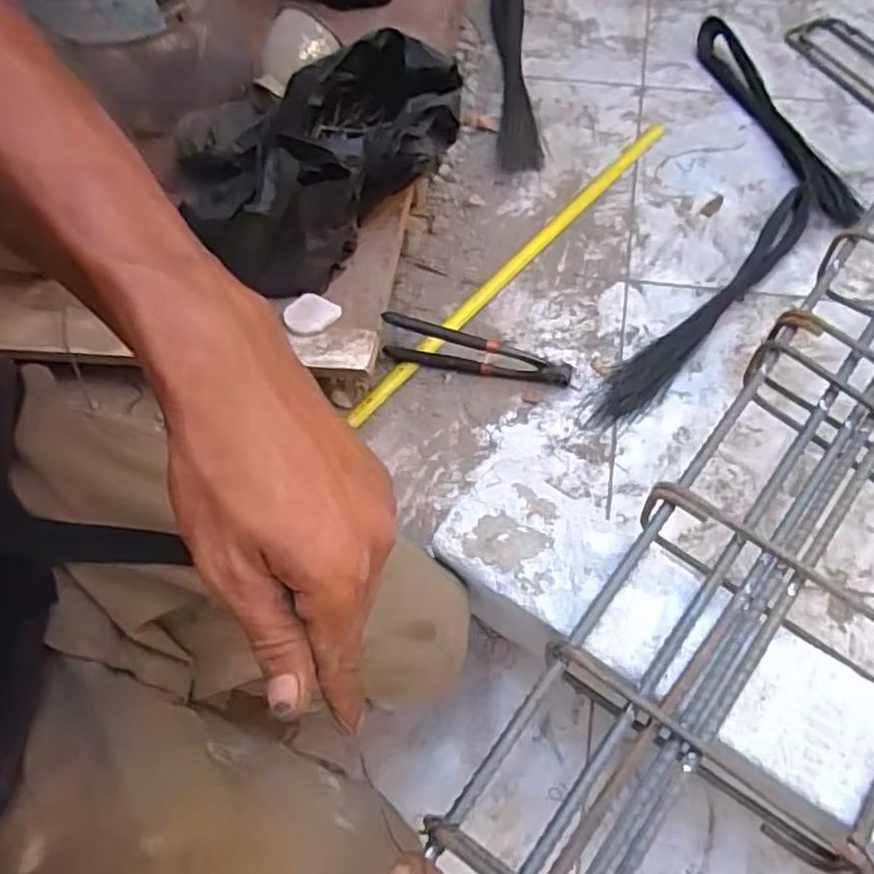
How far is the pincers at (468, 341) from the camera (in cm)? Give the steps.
Endpoints: (382, 319), (573, 374)
Physical span ≈ 24.0 cm
Apparent span = √((573 - 382)² + (374 - 319)²) = 199 px
Focal length ≈ 670 px
Depth = focal length × physical span / apparent span = 670 × 24.0 / 199 = 80.8 cm
